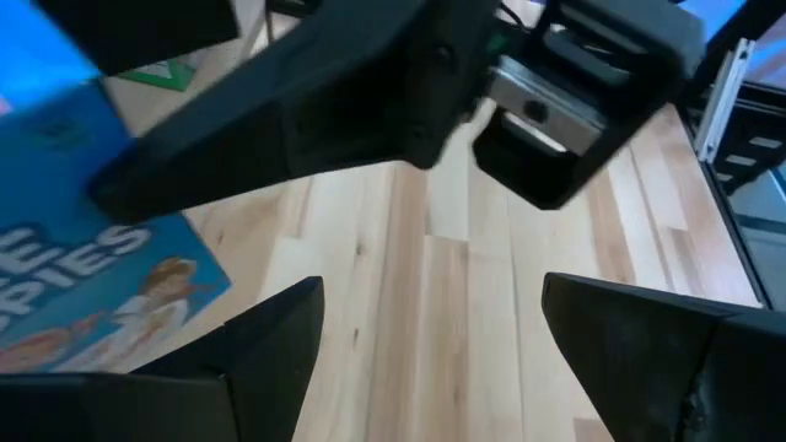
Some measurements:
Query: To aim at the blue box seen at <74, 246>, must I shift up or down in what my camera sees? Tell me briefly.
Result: Camera frame says up.
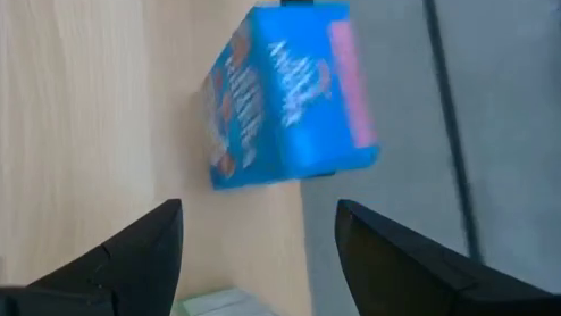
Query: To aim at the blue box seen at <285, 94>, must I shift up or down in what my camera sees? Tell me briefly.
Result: Camera frame says up.
